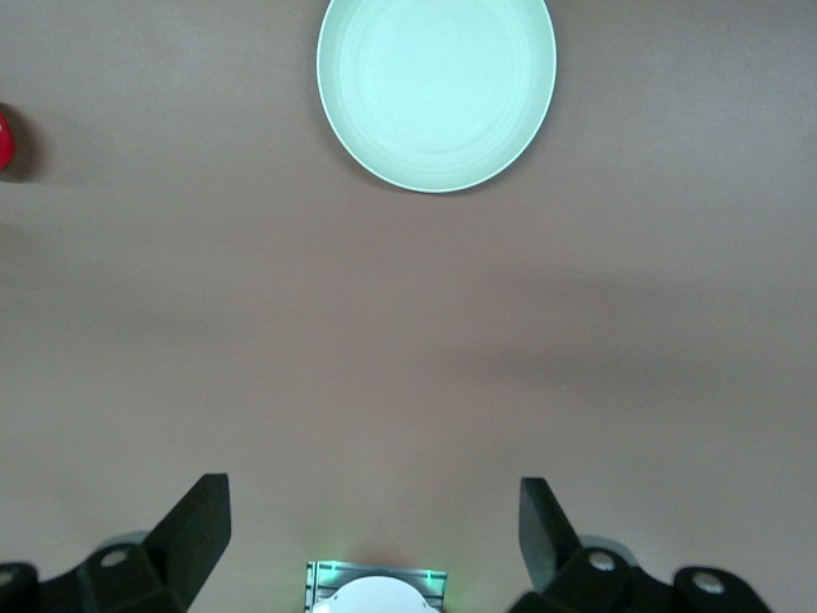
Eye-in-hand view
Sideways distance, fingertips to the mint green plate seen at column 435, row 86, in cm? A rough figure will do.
4 centimetres right
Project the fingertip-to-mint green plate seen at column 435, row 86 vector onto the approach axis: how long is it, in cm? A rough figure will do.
35 centimetres
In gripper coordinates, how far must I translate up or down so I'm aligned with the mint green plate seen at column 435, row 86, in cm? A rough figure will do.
24 centimetres up
